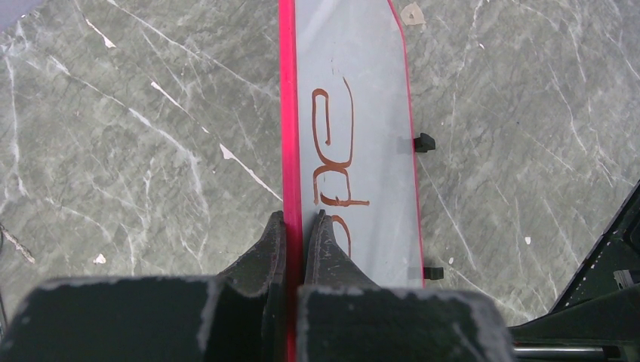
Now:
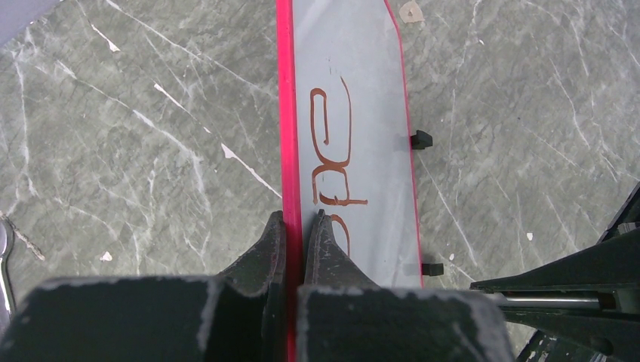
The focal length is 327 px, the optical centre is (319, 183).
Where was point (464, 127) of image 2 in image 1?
[464, 130]
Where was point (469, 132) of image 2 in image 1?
[469, 136]
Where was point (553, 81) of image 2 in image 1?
[551, 87]
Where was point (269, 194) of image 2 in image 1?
[268, 196]
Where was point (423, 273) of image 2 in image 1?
[425, 277]
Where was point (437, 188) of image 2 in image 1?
[437, 192]
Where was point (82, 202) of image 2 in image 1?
[75, 203]
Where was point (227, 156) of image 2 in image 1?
[226, 157]
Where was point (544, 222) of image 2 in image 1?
[542, 227]
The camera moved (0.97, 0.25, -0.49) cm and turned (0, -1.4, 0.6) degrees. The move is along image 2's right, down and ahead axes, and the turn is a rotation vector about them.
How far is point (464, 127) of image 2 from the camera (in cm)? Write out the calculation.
Same point in image 1: (464, 130)
Lens distortion: small
With the camera's turn undone = (464, 130) rotated by (0, 1.4, -0.6) degrees = (473, 128)
Shift in x = 473 - 464 = 9 px, too small to triangulate
Depth ~ 41.9 cm
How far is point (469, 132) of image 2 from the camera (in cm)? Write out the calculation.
Same point in image 1: (469, 136)
Lens distortion: small
With the camera's turn undone = (469, 136) rotated by (0, 1.4, -0.6) degrees = (478, 134)
Shift in x = 478 - 469 = 9 px, too small to triangulate
Depth ~ 41.9 cm
